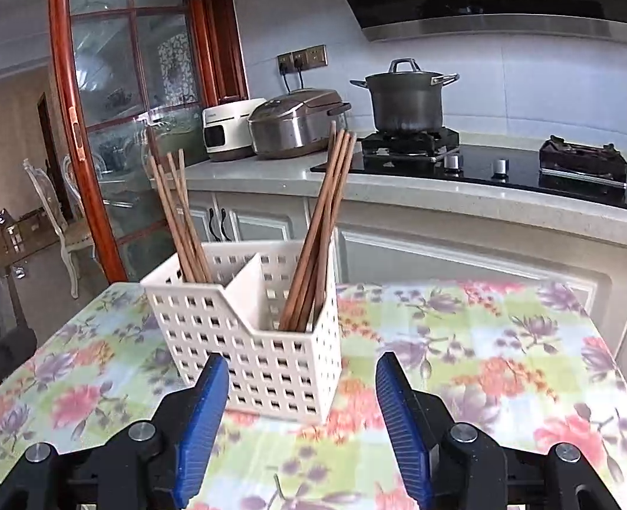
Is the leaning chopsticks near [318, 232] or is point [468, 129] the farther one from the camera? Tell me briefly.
That would be point [468, 129].
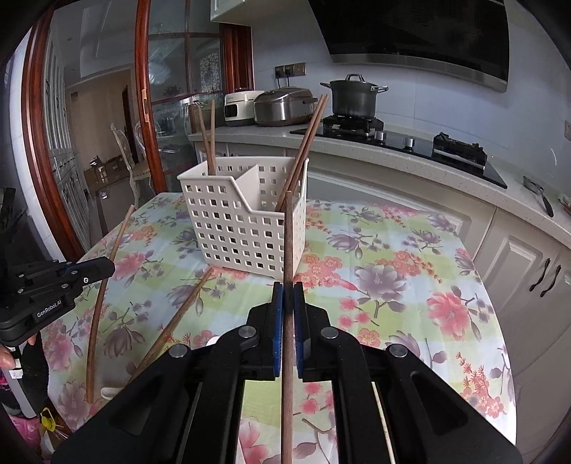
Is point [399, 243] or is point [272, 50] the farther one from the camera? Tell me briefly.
That would be point [272, 50].
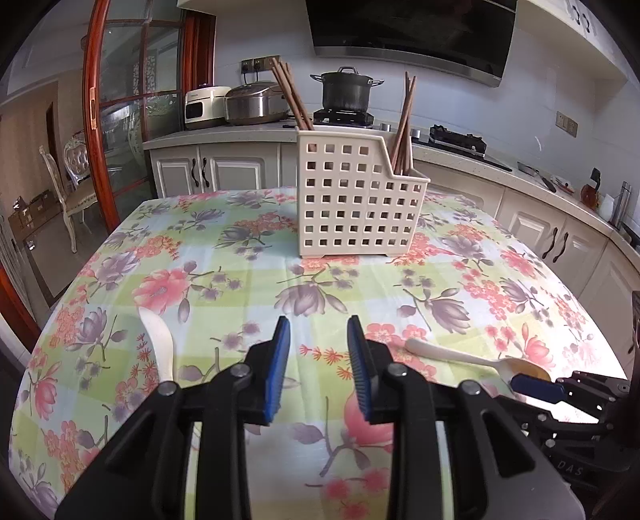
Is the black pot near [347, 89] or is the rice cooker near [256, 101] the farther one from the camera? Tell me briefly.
That would be the rice cooker.
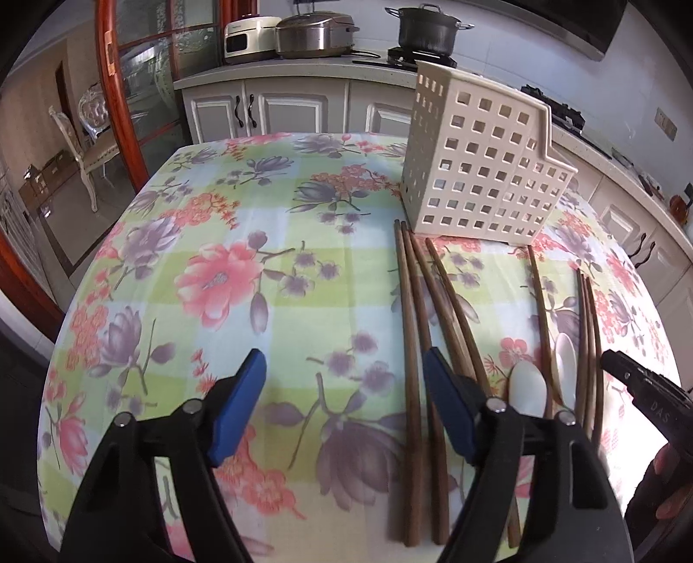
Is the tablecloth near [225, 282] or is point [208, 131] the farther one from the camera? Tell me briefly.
That would be point [208, 131].
